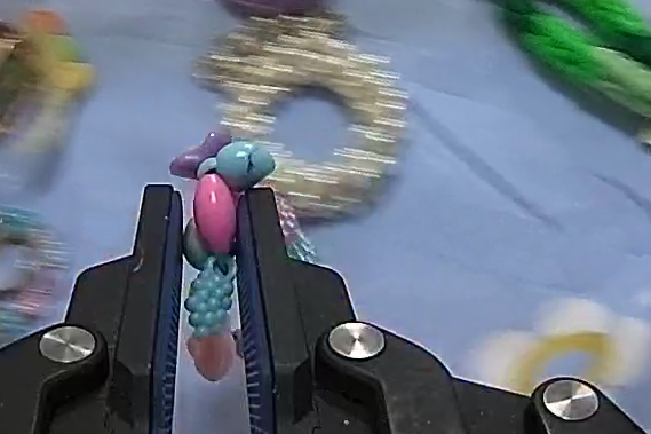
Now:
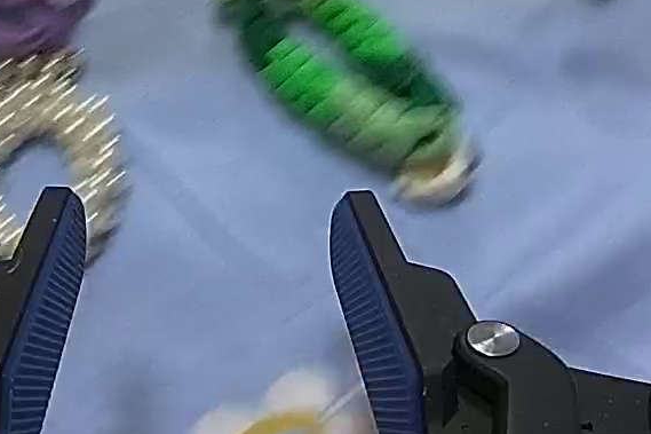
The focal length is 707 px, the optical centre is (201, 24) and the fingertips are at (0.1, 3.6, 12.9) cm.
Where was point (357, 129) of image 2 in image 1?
[620, 92]
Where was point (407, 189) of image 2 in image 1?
out of view
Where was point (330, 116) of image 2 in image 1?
[596, 80]
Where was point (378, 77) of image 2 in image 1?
[629, 51]
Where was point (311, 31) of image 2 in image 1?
[567, 9]
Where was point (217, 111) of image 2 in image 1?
[484, 72]
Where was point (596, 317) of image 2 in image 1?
out of view
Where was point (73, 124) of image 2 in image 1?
[351, 76]
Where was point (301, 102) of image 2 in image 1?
[570, 66]
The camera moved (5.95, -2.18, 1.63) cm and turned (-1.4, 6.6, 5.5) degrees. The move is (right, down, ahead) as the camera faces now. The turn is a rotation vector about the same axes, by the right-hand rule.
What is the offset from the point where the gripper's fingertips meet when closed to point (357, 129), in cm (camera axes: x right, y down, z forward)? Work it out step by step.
Same point in image 1: (620, 92)
Lens distortion: too large to triangulate
Depth by eye: about 16.9 cm
Right of the camera = (x - centre x) * depth / focal length = (357 - 201) * 16.9 / 707 = 3.7 cm
Down from the camera = (y - centre y) * depth / focal length = (129 - 24) * 16.9 / 707 = 2.5 cm
From the fingertips = (right, down, depth) - fingertips = (3.7, 2.5, 16.9) - (0.1, 3.6, 12.9) = (3.6, -1.1, 4.0) cm
Between the fingers? no
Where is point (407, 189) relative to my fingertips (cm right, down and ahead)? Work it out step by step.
Same point in image 1: out of view, so can't triangulate
Depth by eye: about 16.2 cm
Right of the camera: about 5.0 cm
Down from the camera: about 4.0 cm
From the fingertips = (right, down, depth) - fingertips = (5.0, 4.0, 16.2) - (0.1, 3.6, 12.9) = (4.9, 0.4, 3.3) cm
Between the fingers? no
